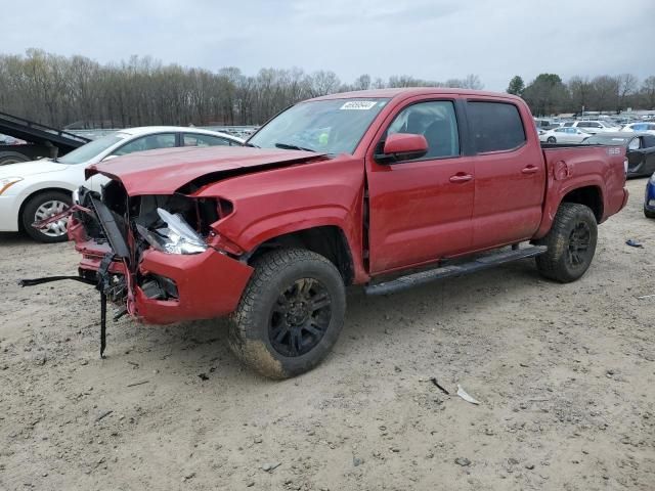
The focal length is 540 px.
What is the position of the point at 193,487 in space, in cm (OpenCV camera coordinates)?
(-65, 117, 260)

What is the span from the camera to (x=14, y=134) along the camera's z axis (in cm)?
1116

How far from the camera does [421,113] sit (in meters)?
4.25

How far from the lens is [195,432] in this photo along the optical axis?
304 centimetres

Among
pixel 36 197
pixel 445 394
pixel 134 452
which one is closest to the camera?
pixel 134 452

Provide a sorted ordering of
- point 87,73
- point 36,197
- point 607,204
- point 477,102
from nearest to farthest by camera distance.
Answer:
1. point 477,102
2. point 607,204
3. point 36,197
4. point 87,73

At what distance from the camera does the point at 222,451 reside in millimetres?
2863

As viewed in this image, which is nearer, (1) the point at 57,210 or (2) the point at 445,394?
(2) the point at 445,394

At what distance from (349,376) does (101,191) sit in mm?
2145

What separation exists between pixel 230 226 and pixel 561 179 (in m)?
3.57

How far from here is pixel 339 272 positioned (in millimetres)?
3801

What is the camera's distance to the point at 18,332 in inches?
169

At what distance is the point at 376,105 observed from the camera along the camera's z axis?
411cm

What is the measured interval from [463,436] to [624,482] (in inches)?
31.3

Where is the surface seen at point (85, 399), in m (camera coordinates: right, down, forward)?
(-1.51, 0.96, 3.35)

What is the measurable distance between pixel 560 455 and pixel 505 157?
266cm

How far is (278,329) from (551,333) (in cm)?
232

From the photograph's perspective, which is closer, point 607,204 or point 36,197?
point 607,204

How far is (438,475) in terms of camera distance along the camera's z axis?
2.68 m

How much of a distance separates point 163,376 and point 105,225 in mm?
1086

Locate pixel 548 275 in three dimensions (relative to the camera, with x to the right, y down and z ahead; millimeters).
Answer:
(2319, 317, 5645)

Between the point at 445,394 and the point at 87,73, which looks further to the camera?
the point at 87,73

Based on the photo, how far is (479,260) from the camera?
4.76 metres
